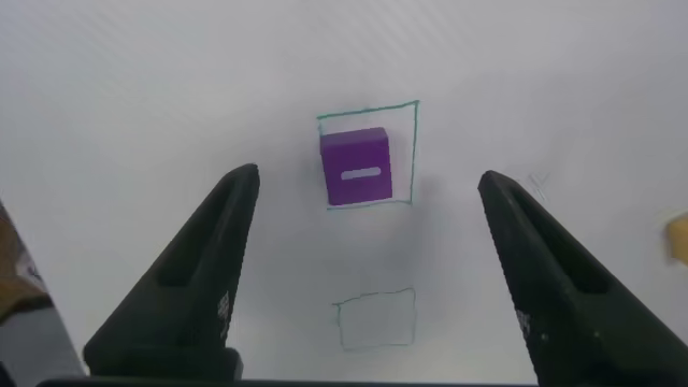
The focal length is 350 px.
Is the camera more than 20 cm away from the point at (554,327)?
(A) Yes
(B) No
B
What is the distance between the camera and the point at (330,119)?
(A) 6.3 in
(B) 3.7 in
A
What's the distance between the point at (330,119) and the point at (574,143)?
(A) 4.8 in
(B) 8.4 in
A
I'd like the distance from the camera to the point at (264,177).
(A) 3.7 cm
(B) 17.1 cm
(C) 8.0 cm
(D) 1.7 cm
B
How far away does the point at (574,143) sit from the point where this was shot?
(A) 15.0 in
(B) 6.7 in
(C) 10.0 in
B
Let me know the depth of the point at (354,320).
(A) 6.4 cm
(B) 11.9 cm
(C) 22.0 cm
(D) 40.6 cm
C
